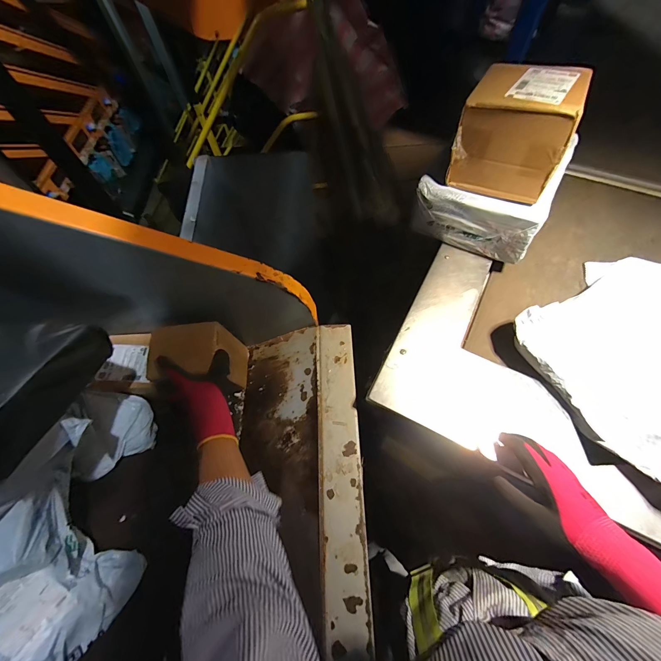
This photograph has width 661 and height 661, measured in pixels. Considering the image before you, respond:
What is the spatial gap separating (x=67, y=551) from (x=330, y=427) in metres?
0.442

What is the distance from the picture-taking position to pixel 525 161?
0.486m

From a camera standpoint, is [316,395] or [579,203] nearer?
[316,395]

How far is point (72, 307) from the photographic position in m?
0.474

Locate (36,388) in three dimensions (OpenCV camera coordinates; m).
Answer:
(-0.360, 0.071, 0.372)

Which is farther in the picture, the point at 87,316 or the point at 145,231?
the point at 87,316

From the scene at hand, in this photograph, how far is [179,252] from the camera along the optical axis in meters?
0.438

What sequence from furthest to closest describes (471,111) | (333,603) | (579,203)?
(579,203)
(471,111)
(333,603)

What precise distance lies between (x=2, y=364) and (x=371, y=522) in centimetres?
111.0

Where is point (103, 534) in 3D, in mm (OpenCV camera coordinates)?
(-403, 362, 538)

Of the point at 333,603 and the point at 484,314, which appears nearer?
the point at 333,603

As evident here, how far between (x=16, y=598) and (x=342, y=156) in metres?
1.493

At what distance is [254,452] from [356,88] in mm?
1305

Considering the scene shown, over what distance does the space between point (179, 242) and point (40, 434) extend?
1.013 feet

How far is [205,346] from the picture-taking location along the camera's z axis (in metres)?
0.524

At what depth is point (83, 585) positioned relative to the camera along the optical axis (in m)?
0.471

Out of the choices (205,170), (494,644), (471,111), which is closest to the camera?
(494,644)

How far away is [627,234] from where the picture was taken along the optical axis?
26.71 inches

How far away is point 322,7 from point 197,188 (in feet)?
2.223

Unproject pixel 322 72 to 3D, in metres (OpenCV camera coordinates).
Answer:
(-0.027, -0.901, 1.062)

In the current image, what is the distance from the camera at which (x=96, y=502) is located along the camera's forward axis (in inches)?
22.07

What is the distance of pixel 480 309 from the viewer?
0.596 m

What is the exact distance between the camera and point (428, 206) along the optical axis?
1.930 feet
